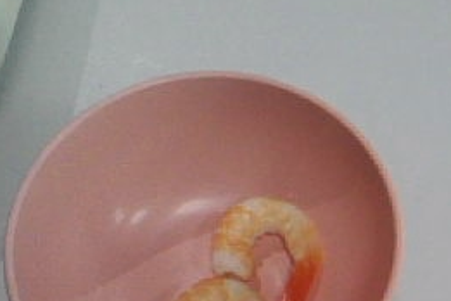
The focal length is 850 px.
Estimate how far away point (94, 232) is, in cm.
32.4
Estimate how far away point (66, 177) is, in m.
0.310
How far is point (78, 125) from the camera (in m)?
0.308
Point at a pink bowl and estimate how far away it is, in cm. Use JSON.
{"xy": [120, 203], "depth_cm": 33.0}
